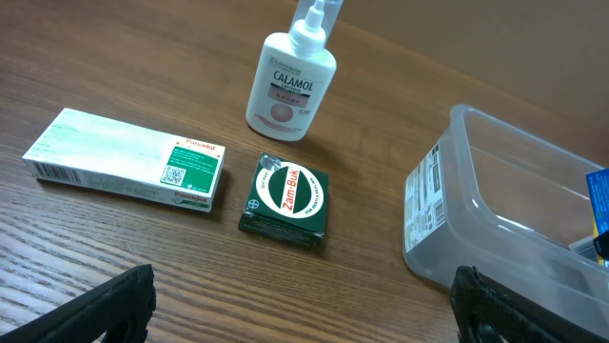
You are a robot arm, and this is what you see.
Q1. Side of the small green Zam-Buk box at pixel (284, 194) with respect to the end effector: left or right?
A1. left

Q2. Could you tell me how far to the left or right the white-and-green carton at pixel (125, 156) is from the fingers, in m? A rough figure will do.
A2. left by 0.12

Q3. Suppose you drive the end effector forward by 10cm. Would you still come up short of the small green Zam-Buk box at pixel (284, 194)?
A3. yep

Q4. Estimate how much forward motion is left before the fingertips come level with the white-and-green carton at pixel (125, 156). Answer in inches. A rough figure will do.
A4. 5

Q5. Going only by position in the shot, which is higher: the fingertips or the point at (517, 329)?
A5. the fingertips

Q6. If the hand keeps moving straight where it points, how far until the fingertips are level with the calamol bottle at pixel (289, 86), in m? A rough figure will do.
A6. 0.19

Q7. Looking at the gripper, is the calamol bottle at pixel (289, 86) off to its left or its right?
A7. left

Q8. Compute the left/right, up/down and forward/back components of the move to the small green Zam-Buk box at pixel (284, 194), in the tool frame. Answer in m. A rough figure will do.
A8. left by 0.01; down by 0.05; forward by 0.14

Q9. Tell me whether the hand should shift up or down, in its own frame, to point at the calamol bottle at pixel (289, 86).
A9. up

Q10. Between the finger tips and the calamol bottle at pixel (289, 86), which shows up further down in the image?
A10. the finger tips

